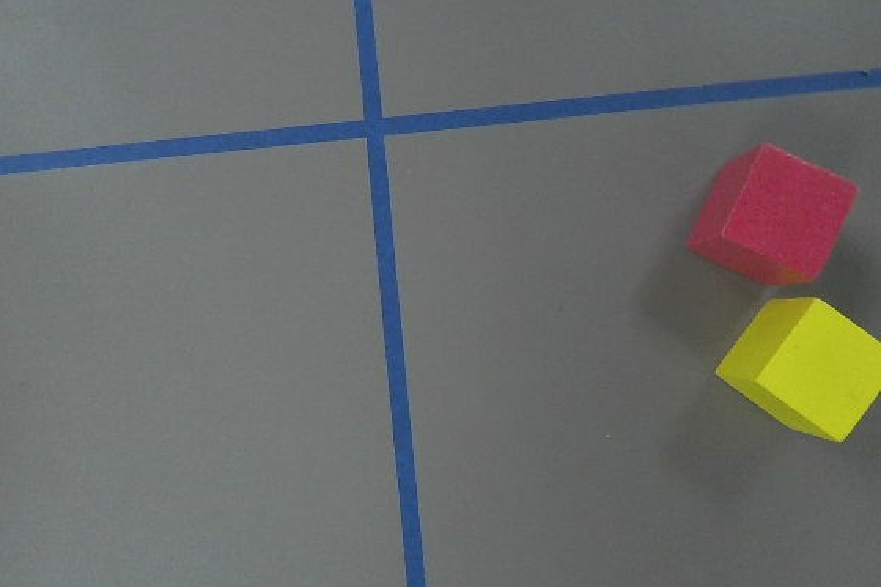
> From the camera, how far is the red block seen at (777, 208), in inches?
13.5 inches
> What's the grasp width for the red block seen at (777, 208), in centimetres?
6.3 centimetres
